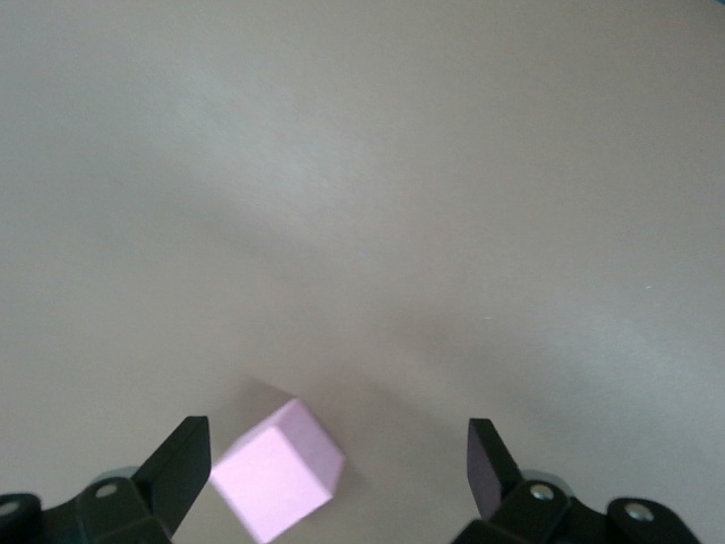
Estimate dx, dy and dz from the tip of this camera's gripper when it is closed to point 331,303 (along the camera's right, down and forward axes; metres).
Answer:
(-0.017, -0.042, 0.178)

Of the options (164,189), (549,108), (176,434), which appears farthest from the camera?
(164,189)

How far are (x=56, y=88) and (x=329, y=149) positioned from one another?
0.741 feet

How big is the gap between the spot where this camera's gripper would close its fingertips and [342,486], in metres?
0.215

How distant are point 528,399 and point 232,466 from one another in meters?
0.221

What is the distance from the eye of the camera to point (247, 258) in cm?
34.5

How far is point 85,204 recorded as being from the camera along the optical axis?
35.2 centimetres

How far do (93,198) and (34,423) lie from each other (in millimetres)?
197

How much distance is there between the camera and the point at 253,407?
35.3 centimetres

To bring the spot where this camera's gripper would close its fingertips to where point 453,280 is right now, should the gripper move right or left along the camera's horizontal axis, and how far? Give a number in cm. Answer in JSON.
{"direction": "right", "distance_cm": 7.7}

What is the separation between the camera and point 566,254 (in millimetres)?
326

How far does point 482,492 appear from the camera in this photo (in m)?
0.131

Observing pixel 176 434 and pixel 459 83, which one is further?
pixel 459 83

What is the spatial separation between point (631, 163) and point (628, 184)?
15 mm

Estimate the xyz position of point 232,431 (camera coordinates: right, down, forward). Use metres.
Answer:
(-0.108, 0.125, 0.355)

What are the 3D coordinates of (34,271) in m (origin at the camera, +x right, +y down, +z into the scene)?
(-0.274, -0.005, 0.359)

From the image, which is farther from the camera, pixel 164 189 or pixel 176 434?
pixel 164 189

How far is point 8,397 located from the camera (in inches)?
14.51

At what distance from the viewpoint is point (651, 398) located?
12.93 inches

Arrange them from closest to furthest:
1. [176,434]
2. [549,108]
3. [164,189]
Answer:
[176,434]
[549,108]
[164,189]

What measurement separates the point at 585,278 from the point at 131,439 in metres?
0.385

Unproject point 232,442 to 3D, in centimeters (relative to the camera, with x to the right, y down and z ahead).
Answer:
(-10.8, 13.5, 35.5)

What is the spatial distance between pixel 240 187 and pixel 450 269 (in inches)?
6.84

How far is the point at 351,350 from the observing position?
34.3 centimetres

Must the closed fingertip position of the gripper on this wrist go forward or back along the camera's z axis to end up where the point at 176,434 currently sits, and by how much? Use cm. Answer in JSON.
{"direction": "back", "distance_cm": 3.0}

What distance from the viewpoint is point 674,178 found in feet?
1.040

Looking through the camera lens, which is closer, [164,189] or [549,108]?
[549,108]
